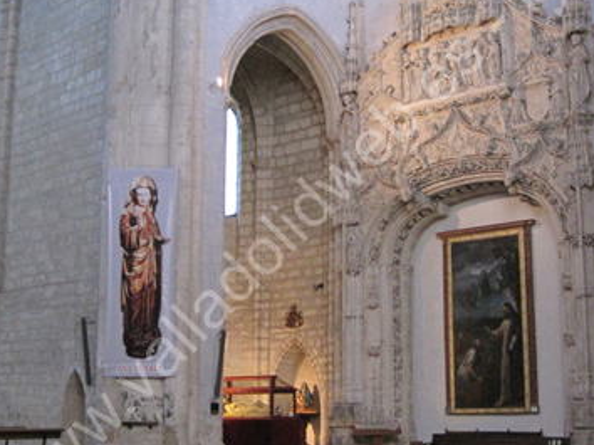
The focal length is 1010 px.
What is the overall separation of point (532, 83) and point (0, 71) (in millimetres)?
9202

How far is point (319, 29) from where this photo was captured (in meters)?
18.0

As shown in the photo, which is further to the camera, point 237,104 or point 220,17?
point 237,104

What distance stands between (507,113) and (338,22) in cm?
418

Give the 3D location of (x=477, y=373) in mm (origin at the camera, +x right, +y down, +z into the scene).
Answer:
(2887, 2416, 16160)

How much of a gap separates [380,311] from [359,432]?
2150 mm

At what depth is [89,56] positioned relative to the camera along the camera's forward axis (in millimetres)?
16005

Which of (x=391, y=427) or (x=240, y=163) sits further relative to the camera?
(x=240, y=163)

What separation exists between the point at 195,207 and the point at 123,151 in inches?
50.7

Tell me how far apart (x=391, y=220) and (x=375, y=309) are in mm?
1527

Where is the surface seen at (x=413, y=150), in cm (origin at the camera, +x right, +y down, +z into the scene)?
(196, -121, 1686)

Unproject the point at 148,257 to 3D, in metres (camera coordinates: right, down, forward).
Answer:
(-2.00, 0.47, 13.93)

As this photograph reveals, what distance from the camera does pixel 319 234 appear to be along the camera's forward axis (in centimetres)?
1874

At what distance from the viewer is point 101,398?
1429 centimetres

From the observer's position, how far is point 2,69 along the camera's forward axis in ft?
59.1

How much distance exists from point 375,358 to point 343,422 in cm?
118

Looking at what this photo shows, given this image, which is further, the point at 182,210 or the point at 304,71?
the point at 304,71

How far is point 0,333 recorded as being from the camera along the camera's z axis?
17.1 metres

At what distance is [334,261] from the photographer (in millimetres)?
17836

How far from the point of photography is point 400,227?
1719 centimetres
